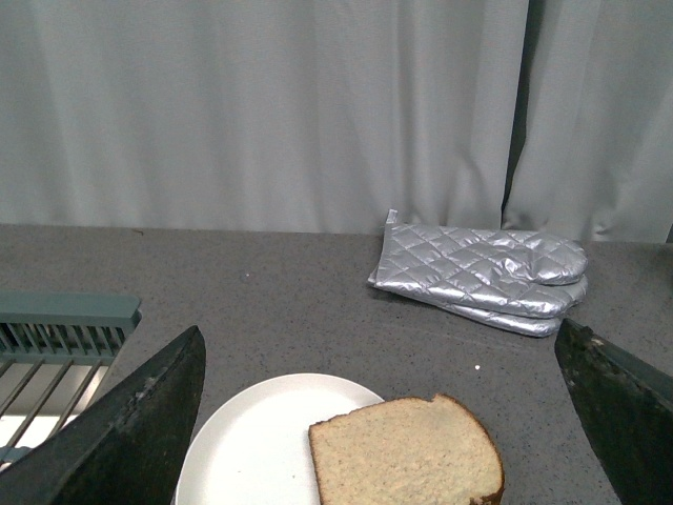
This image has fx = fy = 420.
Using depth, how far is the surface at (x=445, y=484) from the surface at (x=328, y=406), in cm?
about 12.4cm

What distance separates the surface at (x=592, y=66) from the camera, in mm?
about 511mm

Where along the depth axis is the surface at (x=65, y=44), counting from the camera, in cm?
about 50.0cm

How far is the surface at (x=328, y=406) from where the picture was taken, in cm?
about 37.8cm

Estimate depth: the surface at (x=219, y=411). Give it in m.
about 0.357m

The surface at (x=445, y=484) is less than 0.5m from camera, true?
yes

